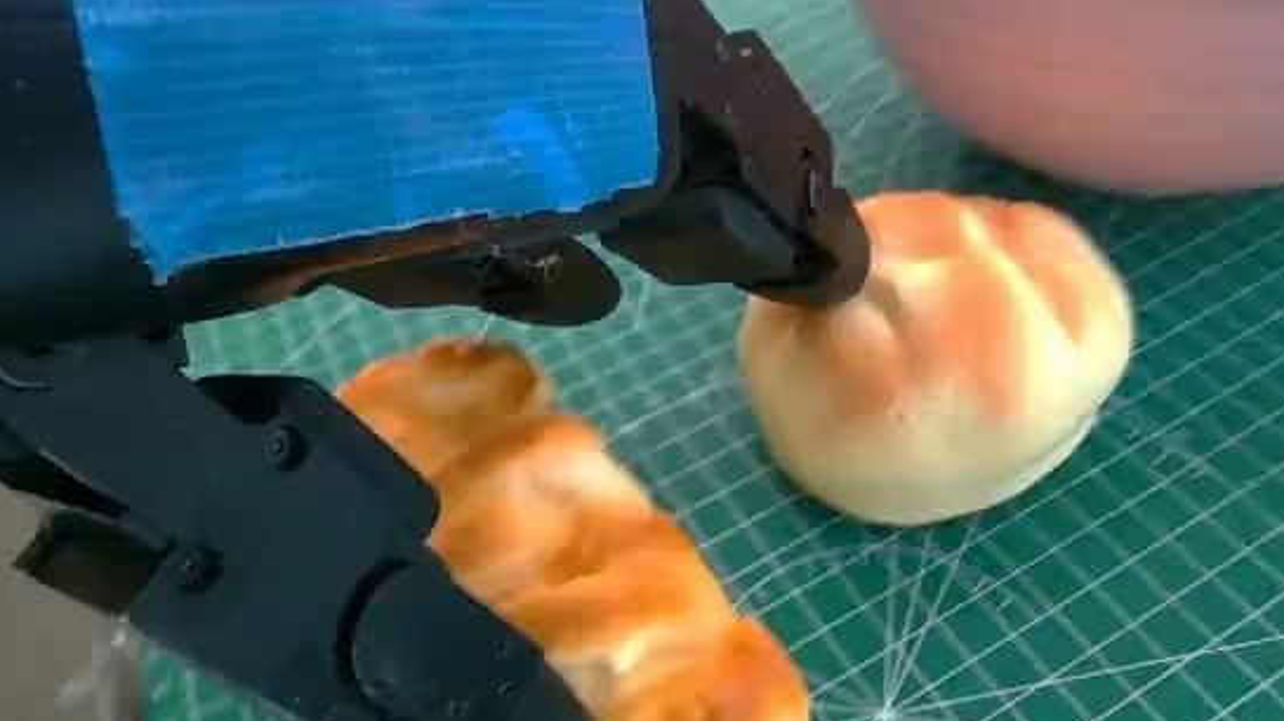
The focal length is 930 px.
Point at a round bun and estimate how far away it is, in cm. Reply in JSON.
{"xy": [952, 378], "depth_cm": 16.8}
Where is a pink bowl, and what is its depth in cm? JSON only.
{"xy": [1127, 8], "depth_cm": 17.6}
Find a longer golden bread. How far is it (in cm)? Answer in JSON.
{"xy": [590, 644], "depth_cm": 13.6}
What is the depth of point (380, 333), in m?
0.263
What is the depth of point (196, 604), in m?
0.075
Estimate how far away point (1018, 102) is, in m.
0.213
